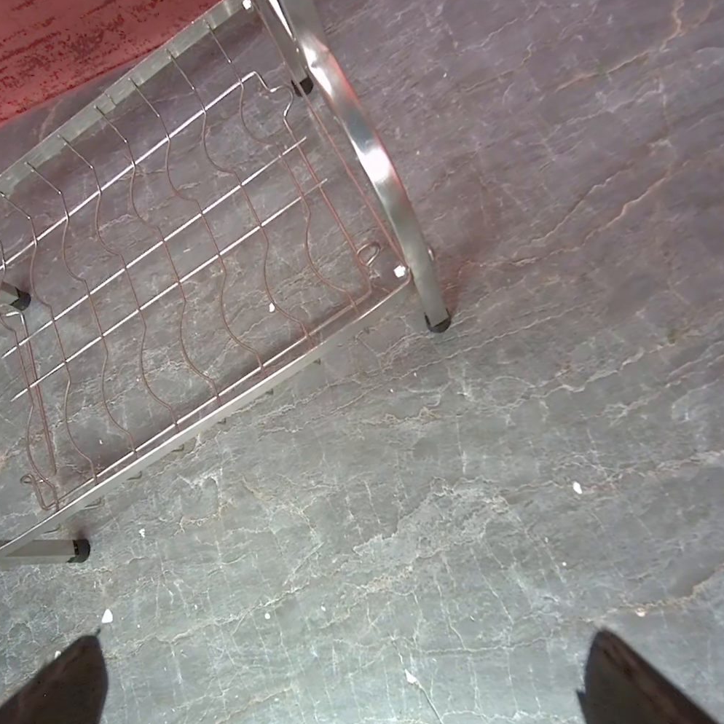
the dish rack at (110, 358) left-right relation to gripper: left
gripper approach distance the dish rack: 12.3 inches
